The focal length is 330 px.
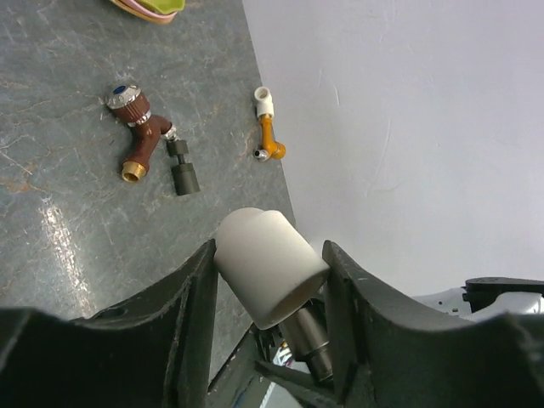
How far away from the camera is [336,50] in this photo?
0.78 m

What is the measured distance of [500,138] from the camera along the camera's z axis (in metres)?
0.72

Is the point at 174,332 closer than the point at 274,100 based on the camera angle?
Yes

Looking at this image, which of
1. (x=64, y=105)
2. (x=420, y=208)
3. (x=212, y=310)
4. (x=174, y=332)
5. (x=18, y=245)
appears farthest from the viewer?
(x=420, y=208)

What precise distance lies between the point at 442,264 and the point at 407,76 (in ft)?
1.52

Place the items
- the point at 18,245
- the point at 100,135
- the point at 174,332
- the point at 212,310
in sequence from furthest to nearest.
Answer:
the point at 100,135, the point at 18,245, the point at 212,310, the point at 174,332

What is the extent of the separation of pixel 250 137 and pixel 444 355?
0.67 meters

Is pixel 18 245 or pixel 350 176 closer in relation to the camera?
pixel 18 245

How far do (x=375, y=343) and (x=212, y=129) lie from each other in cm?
52.2

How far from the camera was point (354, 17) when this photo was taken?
747mm

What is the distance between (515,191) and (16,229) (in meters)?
0.88

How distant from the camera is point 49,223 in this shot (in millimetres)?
278

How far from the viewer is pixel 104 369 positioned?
49mm

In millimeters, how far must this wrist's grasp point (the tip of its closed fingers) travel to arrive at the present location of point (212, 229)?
368

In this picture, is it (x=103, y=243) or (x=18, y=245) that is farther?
(x=103, y=243)

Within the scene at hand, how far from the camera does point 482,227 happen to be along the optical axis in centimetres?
77.9

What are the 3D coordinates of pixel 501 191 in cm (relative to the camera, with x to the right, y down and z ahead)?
(50.9, -3.1, 74.6)

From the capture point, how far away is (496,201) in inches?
29.72

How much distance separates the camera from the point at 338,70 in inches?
30.87

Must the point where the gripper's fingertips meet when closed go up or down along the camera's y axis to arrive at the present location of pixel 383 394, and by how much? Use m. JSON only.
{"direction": "down", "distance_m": 0.022}

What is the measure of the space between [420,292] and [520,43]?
0.60 metres

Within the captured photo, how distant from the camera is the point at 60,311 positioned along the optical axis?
274 mm

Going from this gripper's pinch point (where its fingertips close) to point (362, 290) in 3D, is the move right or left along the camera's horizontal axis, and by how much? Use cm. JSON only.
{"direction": "right", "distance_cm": 2.5}

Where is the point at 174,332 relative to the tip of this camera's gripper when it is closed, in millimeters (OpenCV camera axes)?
(-21, 10, -76)

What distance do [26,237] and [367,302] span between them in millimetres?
282

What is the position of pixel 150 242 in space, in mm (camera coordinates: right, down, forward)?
(-145, 43, 382)

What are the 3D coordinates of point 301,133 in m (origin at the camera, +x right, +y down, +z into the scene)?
(0.062, -0.183, 0.843)
